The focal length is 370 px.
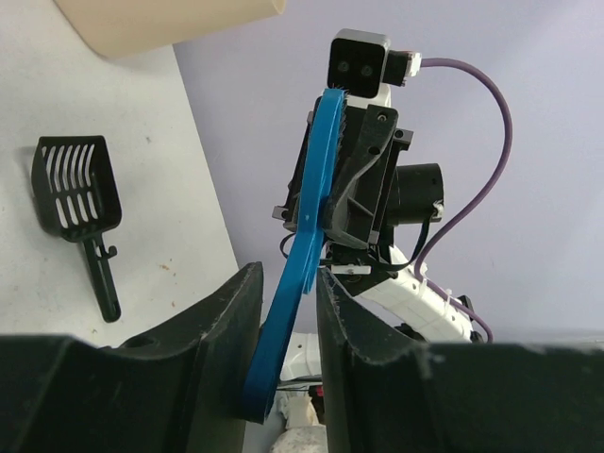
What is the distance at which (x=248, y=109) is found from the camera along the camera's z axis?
0.777 m

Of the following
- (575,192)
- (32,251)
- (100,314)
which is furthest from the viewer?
(575,192)

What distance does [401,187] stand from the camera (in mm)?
339

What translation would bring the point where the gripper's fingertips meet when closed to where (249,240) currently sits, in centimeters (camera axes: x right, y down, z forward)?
(-11.4, 0.5, 73.0)

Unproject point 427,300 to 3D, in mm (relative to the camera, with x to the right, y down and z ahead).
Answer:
(152, 84, 444)

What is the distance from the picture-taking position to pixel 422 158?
75.1cm

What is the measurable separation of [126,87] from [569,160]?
80.4 cm

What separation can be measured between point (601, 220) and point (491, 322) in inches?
12.05

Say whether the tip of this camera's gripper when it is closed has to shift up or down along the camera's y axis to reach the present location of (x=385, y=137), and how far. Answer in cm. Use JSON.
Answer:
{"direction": "up", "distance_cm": 8.0}

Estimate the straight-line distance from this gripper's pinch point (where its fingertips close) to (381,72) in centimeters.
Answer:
19.5

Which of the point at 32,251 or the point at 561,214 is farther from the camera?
the point at 561,214

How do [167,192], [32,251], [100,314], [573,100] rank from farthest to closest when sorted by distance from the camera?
[573,100]
[167,192]
[100,314]
[32,251]

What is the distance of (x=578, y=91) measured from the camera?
66.4cm

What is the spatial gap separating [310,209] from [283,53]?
0.674 meters

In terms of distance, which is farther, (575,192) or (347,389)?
(575,192)

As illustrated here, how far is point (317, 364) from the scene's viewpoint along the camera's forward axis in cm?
56.1

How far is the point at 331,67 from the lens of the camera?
0.282m

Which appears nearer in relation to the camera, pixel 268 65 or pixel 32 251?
pixel 32 251

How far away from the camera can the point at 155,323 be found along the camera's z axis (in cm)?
54.0

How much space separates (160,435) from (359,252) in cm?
32.2

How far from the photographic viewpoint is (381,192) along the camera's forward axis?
27.8 cm

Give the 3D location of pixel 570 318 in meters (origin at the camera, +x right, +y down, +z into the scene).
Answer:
(0.602, 0.195, 0.816)

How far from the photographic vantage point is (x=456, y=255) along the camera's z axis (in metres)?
0.811

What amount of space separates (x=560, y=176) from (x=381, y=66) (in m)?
0.635

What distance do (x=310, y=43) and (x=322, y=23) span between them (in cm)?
4.2

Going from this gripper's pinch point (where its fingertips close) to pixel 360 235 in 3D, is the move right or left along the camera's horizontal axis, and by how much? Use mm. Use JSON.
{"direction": "right", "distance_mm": 46}

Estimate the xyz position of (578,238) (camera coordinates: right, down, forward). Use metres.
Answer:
(0.572, 0.016, 0.755)
